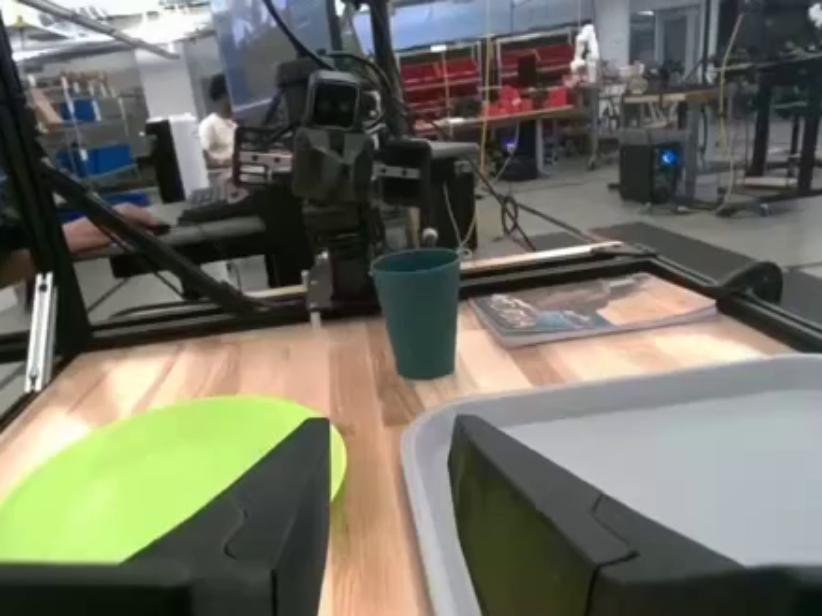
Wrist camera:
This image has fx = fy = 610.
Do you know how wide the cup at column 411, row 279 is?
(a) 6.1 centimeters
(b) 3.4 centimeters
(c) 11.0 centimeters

(a) 6.1 centimeters

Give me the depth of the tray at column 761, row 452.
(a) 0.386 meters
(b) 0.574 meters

(a) 0.386 meters

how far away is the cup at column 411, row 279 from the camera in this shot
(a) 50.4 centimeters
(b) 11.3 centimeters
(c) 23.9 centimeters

(a) 50.4 centimeters

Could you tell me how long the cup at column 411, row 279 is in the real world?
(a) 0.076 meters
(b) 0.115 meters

(b) 0.115 meters

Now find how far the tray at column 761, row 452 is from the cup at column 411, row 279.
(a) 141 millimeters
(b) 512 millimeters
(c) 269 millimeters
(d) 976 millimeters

(c) 269 millimeters

